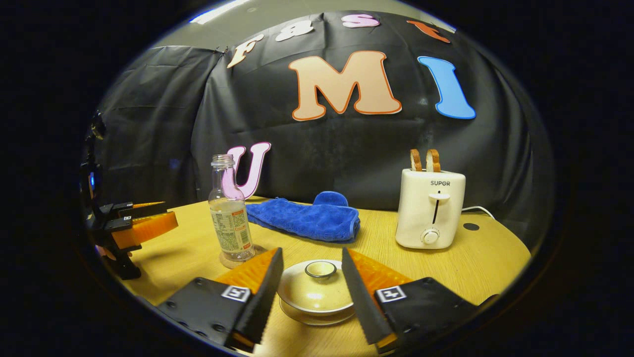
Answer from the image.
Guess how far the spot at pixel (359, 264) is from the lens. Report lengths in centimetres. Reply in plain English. From the viewpoint of this photo, the spot at pixel (359, 264) is 10.7 centimetres away.
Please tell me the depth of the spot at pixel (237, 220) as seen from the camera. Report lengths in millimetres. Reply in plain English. The range from the camera to the spot at pixel (237, 220) is 237 millimetres.
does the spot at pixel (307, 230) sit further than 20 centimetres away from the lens Yes.
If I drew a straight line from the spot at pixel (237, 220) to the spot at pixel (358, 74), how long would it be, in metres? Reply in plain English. The distance of the spot at pixel (237, 220) from the spot at pixel (358, 74) is about 0.635 metres.
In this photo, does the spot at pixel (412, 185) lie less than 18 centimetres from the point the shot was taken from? No.
